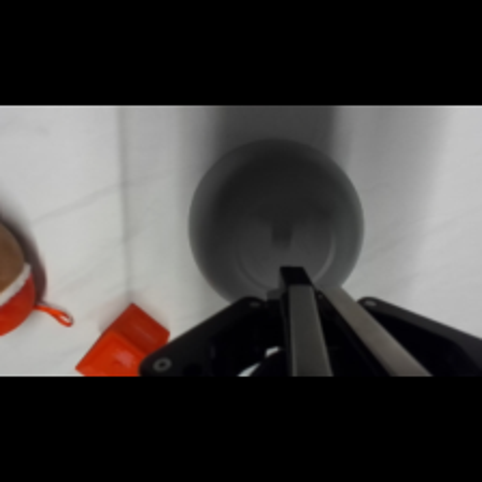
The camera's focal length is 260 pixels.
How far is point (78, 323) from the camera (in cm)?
29.1
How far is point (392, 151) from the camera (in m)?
0.263
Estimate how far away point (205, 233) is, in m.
0.222
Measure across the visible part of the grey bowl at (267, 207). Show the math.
Real size ≈ 15.3 cm
Edges: (191, 232), (360, 202)
Size in pixels = √((360 - 191)² + (232 - 202)²) = 172 px
